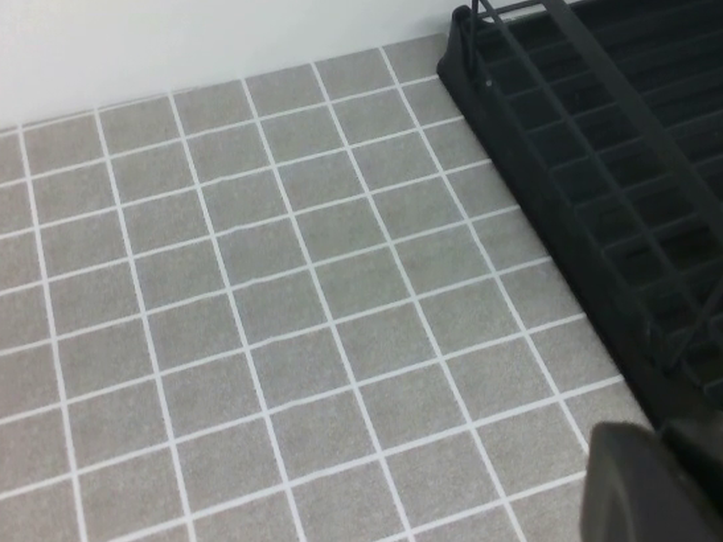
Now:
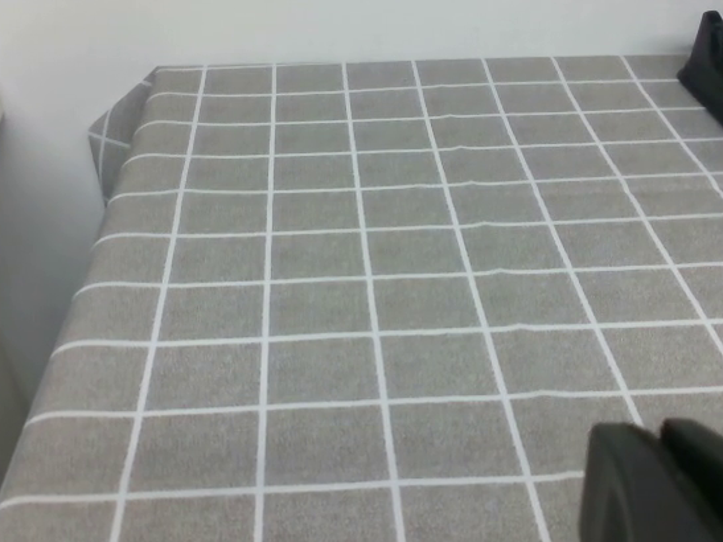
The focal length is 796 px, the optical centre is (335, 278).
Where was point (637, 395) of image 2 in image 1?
[419, 534]
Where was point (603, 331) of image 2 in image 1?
[387, 459]
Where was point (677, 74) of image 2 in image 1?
[437, 67]
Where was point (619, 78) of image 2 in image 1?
[381, 86]
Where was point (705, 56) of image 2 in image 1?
[458, 58]
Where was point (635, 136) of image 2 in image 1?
[400, 177]
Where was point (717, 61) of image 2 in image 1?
[469, 70]
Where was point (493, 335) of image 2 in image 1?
[293, 489]
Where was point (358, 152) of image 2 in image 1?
[135, 256]
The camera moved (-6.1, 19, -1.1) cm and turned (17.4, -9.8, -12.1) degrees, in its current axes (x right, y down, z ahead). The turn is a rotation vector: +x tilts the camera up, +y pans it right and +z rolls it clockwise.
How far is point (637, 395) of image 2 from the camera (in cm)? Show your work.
Same point in image 1: (419, 534)
Lens distortion: small
Corrected for the turn = (419, 534) rotated by (-17.4, 9.8, 12.1) degrees = (490, 884)
Parallax in y = 884 - 395 = 489 px
Pixels from centre = 884 - 278 = 606 px
Depth = (focal length * move down - pixels from centre * move ahead) / parallax = (796 * 19 - 606 * (-1.1)) / 489 = (15124 - (-666.6)) / 489 = 15790.6 / 489 = 32.3 cm
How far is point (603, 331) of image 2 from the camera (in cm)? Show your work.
Same point in image 1: (387, 459)
Lens distortion: small
Corrected for the turn = (387, 459) rotated by (-17.4, 9.8, 12.1) degrees = (469, 773)
Parallax in y = 773 - 331 = 442 px
Pixels from centre = 773 - 278 = 495 px
Depth = (focal length * move down - pixels from centre * move ahead) / parallax = (796 * 19 - 495 * (-1.1)) / 442 = (15124 - (-544.5)) / 442 = 15668.5 / 442 = 35.4 cm
